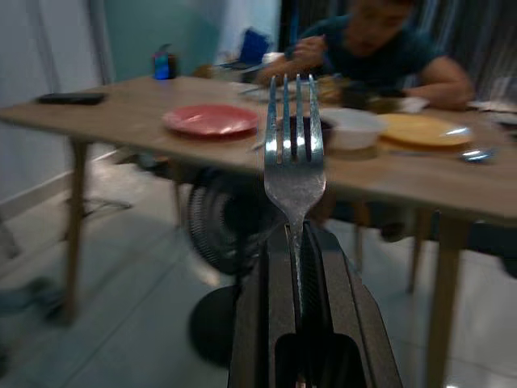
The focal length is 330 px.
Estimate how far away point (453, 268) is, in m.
0.581
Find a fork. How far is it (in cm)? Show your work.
Pixel: (295, 181)
Opposite edges: (264, 183), (325, 183)
Size in pixels = 325 - 264 = 61 px
Actual size ~ 2.2 cm
Depth = focal length * actual size / size in pixels = 330 * 2.2 / 61 = 11.9 cm
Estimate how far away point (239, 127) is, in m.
0.646
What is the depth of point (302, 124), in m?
0.136
